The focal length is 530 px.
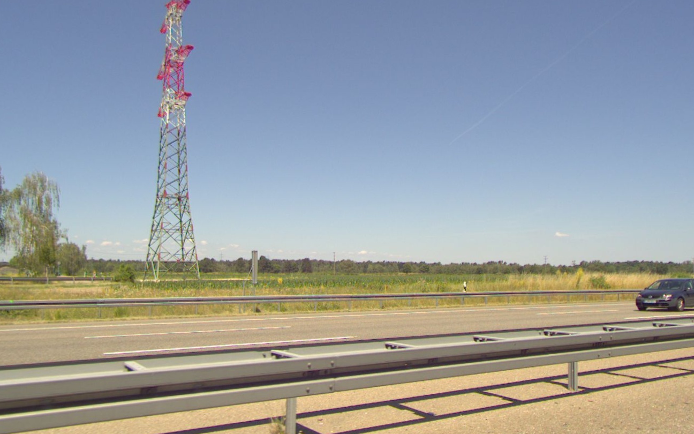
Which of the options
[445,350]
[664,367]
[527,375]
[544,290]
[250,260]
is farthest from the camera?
[544,290]

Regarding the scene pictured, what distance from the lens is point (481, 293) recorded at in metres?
34.9

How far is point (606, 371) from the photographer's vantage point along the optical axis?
7.63 metres

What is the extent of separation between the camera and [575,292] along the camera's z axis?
132ft

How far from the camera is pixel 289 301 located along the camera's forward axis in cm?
2674

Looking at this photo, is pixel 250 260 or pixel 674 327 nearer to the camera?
pixel 674 327

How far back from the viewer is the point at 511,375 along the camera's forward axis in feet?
23.7

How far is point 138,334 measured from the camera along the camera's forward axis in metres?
12.7

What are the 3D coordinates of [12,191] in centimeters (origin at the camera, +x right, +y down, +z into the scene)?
(-2851, -210, 4319)

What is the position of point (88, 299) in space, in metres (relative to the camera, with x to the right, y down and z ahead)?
(-9.98, 3.03, 19.51)

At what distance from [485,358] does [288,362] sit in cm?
232

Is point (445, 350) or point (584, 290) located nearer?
point (445, 350)

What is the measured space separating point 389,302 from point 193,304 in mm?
10927

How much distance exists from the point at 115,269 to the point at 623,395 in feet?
203

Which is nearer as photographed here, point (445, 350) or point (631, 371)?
point (445, 350)

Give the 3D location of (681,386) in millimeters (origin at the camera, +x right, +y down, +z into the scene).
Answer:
(4118, 2026, 6724)

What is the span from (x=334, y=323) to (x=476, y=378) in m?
8.85

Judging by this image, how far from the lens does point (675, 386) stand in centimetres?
675

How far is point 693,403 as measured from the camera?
5.87 metres

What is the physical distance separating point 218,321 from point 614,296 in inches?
1257

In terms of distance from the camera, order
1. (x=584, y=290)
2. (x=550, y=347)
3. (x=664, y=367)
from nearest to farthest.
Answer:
(x=550, y=347), (x=664, y=367), (x=584, y=290)

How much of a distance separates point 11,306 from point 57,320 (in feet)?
16.2

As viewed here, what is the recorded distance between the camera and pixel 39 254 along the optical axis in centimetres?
4924
